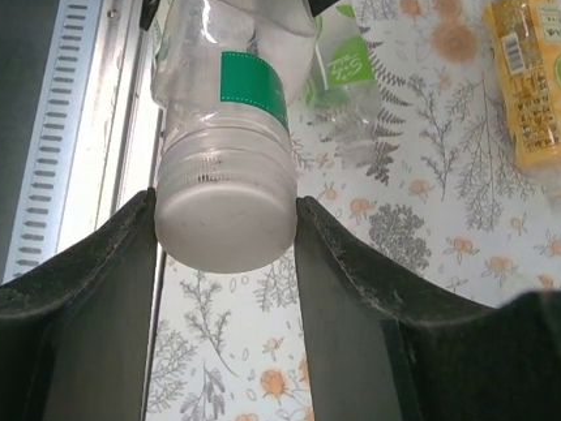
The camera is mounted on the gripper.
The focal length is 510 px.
Prompt: In a horizontally flipped copy of this photo, is the yellow bottle @ column 548, row 116 to the right or left of the pale whitish cap @ column 226, row 217?
Response: left

Prompt: For a time-of-flight sensor at the lens, would the yellow bottle @ column 548, row 116 or the pale whitish cap @ column 226, row 217 return its echo later? Answer the pale whitish cap @ column 226, row 217 or the yellow bottle @ column 548, row 116.
Response: the yellow bottle

Prompt: Would it be wrong to say the yellow bottle @ column 548, row 116 is in the right half of the picture?
Response: no

